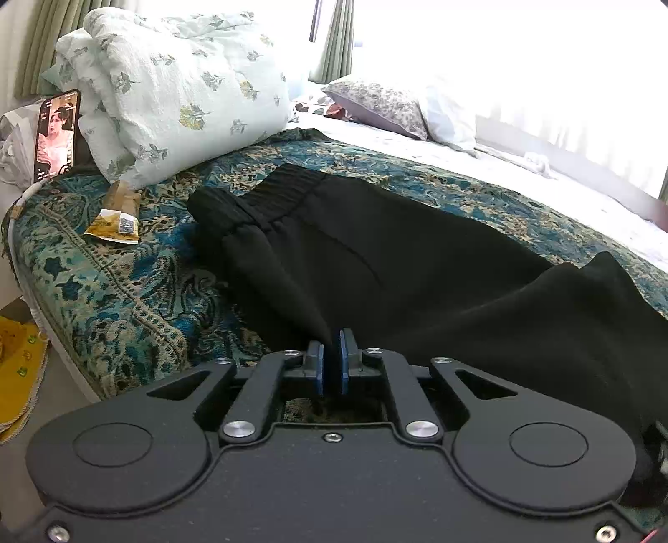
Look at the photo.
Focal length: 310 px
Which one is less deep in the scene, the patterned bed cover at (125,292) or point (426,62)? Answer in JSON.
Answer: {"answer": "patterned bed cover at (125,292)"}
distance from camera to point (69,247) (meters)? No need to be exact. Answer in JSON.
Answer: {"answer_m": 0.21}
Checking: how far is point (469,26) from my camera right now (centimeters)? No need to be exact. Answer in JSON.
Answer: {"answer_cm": 119}
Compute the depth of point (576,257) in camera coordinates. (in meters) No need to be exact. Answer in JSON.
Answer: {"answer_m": 0.35}
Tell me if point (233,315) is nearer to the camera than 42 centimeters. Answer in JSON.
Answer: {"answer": true}
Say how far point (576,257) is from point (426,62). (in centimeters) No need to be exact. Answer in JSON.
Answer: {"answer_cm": 152}
